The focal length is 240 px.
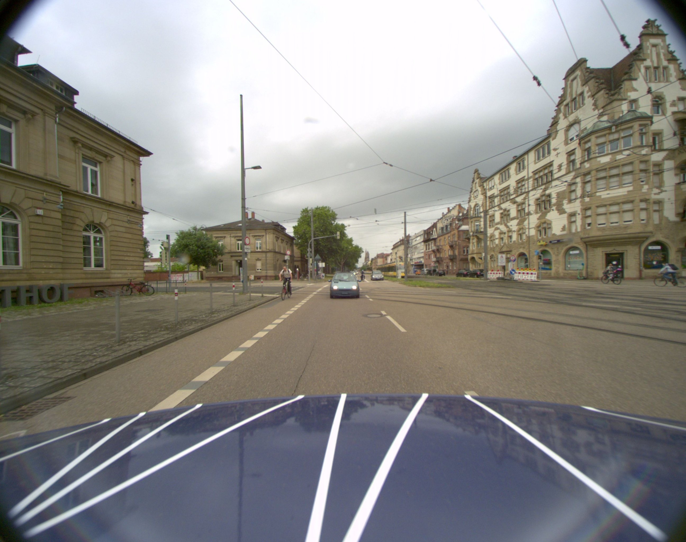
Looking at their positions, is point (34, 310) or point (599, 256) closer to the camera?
point (34, 310)

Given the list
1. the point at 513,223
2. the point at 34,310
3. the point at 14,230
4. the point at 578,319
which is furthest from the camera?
the point at 513,223

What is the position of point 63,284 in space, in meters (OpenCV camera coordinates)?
(-14.63, 0.59, 12.55)

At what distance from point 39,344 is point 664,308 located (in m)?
19.2

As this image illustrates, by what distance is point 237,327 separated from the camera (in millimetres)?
7585

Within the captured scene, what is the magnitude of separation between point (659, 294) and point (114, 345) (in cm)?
2371

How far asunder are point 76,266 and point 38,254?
213 centimetres

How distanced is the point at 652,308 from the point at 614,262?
74.7ft

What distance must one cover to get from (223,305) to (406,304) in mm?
8792

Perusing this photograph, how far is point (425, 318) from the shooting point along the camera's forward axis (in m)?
8.00

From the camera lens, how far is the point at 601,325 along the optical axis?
6655mm

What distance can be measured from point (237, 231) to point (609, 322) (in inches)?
1873

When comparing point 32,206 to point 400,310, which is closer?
point 400,310

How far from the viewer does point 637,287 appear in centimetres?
1751

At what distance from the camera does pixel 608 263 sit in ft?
81.8

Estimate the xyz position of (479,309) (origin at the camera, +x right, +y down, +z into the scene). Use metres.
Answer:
(5.35, 1.41, 9.50)

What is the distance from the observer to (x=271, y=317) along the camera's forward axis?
8.82 meters

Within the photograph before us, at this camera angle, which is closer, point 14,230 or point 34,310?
point 34,310

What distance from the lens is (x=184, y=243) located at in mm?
35565

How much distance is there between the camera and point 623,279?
20217 mm

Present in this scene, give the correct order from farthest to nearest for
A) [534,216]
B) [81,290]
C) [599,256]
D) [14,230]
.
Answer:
[534,216], [599,256], [81,290], [14,230]

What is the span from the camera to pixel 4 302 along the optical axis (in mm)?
9754

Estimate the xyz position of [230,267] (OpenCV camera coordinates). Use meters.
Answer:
(-21.04, -1.15, 44.72)
